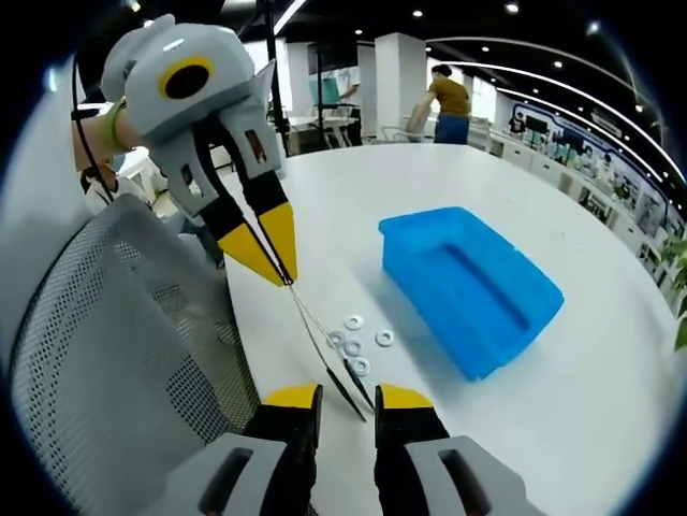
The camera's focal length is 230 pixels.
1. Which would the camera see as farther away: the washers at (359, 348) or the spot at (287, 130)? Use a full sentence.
Given the washers at (359, 348) and the spot at (287, 130), the farther one from the lens is the spot at (287, 130).
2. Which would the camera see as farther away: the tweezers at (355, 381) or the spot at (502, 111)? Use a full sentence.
Given the tweezers at (355, 381) and the spot at (502, 111), the farther one from the lens is the spot at (502, 111).
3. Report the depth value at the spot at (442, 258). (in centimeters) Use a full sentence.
Looking through the camera, the spot at (442, 258) is about 25.0 centimeters away.
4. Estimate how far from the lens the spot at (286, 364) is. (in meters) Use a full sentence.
From the viewpoint of this photo, the spot at (286, 364) is 0.165 meters away.
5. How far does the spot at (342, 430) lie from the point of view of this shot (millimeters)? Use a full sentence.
From the viewpoint of this photo, the spot at (342, 430) is 128 millimeters away.
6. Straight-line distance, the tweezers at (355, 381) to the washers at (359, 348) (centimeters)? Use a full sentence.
The 3D distance between the tweezers at (355, 381) and the washers at (359, 348) comes to 2.9 centimeters.
